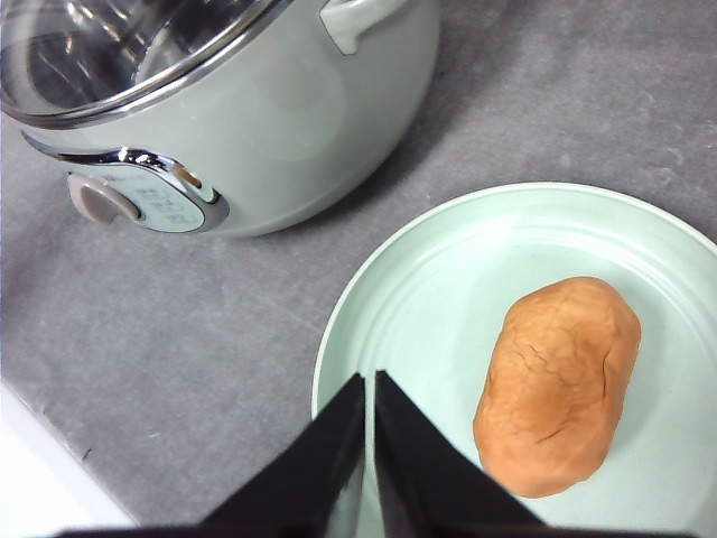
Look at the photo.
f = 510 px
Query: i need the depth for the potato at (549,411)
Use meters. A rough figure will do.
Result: 0.18 m
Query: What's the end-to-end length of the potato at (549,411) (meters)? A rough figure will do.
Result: 0.09 m
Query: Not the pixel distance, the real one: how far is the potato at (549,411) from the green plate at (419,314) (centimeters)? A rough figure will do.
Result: 10 cm
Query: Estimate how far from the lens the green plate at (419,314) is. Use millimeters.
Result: 269 mm
